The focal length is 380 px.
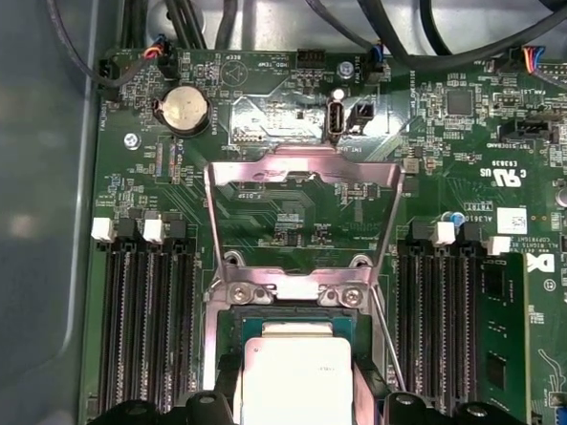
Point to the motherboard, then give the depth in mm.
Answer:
(143, 160), 167 mm

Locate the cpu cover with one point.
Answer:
(259,170)

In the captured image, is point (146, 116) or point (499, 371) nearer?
point (499, 371)

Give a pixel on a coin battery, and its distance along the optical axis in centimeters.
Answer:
(185,107), 16.3 centimeters

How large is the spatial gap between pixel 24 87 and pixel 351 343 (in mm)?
151

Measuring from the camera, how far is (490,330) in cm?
14.9

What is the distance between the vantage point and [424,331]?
15.9 cm

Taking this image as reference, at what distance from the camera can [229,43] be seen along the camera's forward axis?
18.9 centimetres

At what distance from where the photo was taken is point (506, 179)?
0.555 ft

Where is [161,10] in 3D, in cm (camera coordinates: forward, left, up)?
(18.9, 6.2, 10.2)

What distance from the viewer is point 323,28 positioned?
7.42 inches

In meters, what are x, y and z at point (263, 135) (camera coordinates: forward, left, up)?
(0.169, 0.009, 0.034)

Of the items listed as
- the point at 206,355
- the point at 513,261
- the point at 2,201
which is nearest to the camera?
the point at 2,201

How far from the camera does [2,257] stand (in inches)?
4.51

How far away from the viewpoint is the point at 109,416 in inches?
3.69

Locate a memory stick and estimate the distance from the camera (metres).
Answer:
(501,342), 0.143 metres

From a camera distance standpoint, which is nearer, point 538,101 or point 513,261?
point 513,261

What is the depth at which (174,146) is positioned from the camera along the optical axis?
16.8 cm

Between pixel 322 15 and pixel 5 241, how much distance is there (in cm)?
12.6

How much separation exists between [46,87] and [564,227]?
21.8cm

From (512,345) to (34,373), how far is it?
17.1 centimetres
